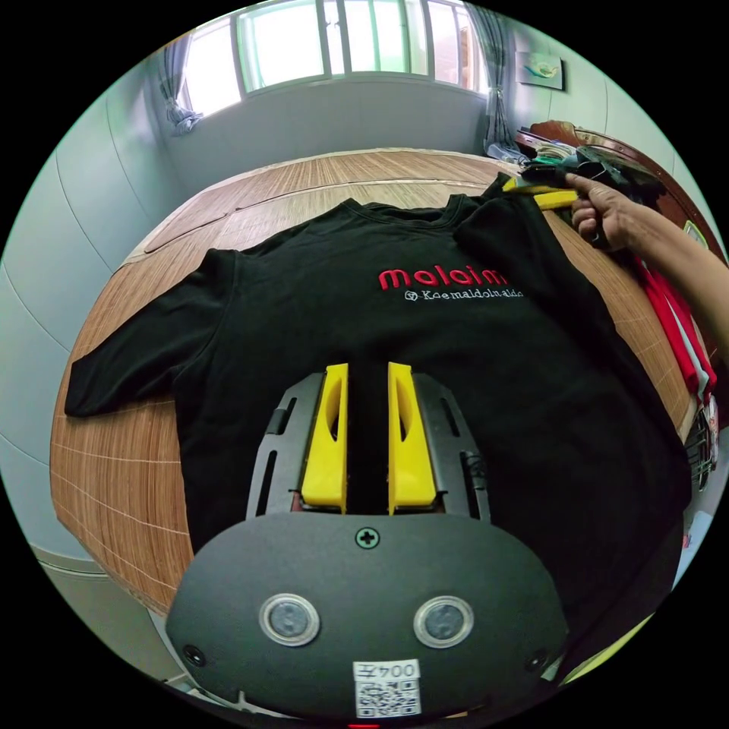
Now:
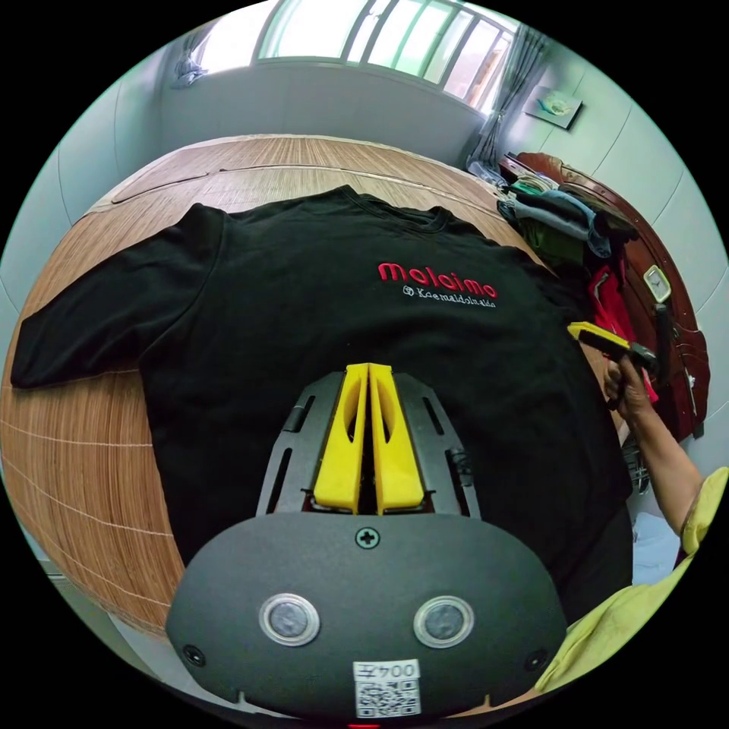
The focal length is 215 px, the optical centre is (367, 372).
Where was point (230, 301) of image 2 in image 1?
[241, 333]
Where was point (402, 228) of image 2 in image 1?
[409, 230]
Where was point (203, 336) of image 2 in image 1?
[220, 366]
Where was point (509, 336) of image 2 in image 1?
[539, 326]
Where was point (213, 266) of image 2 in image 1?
[228, 302]
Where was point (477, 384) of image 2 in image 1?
[494, 390]
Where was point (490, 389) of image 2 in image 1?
[512, 394]
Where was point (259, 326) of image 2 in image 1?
[264, 352]
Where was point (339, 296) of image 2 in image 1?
[337, 313]
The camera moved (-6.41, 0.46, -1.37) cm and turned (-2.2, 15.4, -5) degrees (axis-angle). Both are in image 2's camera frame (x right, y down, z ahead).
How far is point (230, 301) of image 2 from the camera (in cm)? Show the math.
In image 1: (241, 333)
Lens distortion: too large to triangulate
Depth ≈ 21.5 cm
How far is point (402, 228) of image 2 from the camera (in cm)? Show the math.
In image 1: (409, 230)
Lens distortion: too large to triangulate
Depth ≈ 38.4 cm
